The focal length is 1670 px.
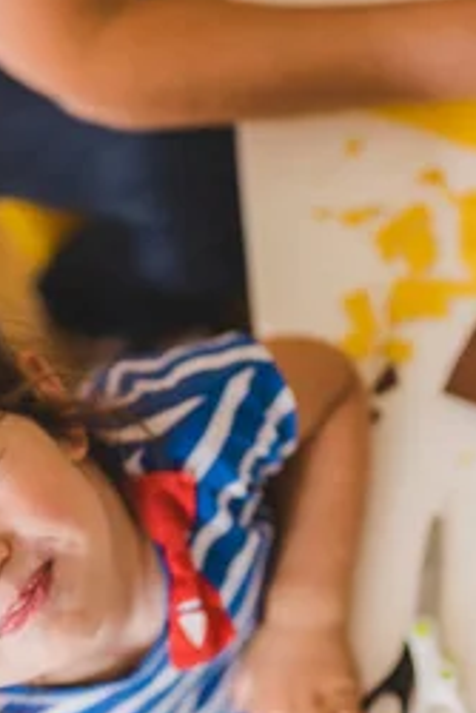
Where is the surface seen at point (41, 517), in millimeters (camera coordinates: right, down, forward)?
(-89, 72, 751)

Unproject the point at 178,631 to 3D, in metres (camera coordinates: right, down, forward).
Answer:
(-0.03, 0.13, 0.81)

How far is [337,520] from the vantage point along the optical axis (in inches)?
30.5

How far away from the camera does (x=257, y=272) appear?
2.77ft

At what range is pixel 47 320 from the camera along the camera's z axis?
1.36 m

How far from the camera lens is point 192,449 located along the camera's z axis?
32.8 inches

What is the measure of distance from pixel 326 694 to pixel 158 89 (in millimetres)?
327

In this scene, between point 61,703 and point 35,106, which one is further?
point 35,106

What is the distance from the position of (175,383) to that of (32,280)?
0.58 metres

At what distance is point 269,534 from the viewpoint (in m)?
0.85

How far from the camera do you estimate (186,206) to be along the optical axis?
3.70 ft

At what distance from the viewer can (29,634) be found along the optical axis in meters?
0.76

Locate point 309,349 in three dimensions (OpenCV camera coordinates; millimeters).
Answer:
(34, -4, 813)

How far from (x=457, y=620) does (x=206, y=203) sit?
0.46 meters

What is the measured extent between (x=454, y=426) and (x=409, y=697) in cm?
13

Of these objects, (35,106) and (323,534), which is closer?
(323,534)

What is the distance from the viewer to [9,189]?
111 centimetres

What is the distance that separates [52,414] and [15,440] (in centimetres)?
7

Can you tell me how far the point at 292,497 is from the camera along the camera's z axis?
822 millimetres

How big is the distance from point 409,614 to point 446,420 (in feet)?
0.30
